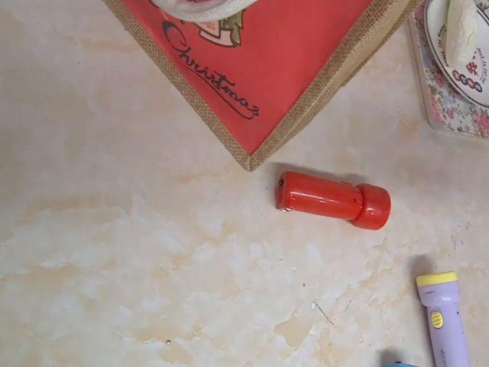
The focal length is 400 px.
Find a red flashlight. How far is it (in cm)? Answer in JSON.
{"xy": [307, 194], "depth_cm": 39.3}
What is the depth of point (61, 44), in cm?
34.4
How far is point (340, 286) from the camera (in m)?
0.43
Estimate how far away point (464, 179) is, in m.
0.58
